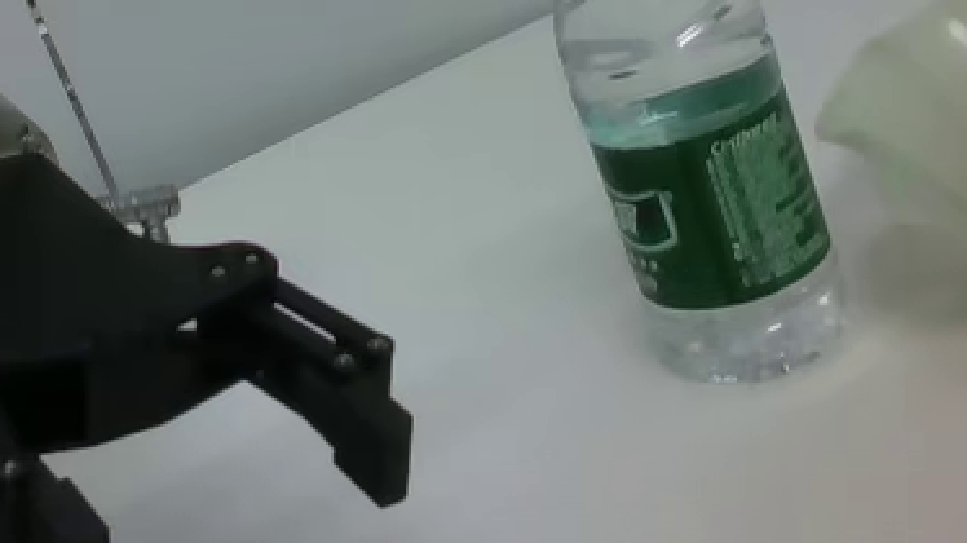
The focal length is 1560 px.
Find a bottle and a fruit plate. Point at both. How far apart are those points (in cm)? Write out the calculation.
Bottle: pixel (663, 32), depth ≈ 44.0 cm
Fruit plate: pixel (921, 102), depth ≈ 51.4 cm
Offset across the image ≈ 10.1 cm
Depth offset = 51.4 - 44.0 = 7.4 cm
Straight-line distance = √(offset across the image² + depth offset²) = √(10.1² + 7.4²) = 12.5 cm
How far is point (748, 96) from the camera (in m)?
0.442
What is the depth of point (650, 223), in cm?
45.7
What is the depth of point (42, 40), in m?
0.858
